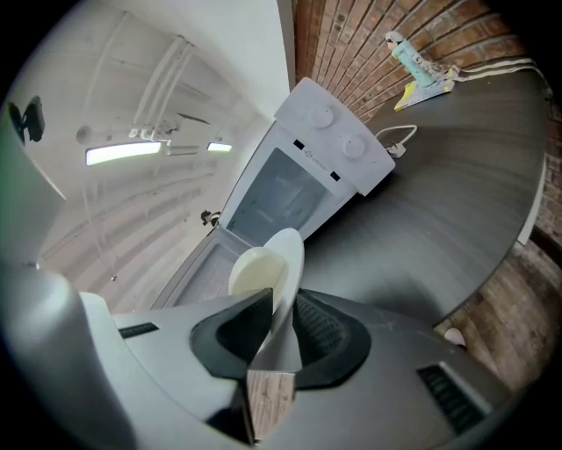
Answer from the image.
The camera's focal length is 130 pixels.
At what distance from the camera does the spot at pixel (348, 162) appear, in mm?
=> Its depth is about 224 millimeters.
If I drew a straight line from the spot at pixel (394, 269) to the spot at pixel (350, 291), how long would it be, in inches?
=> That's roughly 2.8 inches.
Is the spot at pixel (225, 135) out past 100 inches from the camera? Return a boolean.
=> True
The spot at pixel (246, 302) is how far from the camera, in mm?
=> Close to 76 millimeters.
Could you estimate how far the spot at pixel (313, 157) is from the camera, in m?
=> Depth: 0.258 meters.
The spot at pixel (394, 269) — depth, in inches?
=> Estimated at 5.3 inches.
